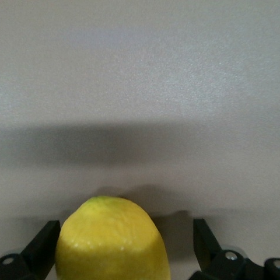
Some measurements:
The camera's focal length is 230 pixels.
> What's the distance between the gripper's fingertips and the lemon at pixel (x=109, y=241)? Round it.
5 centimetres.
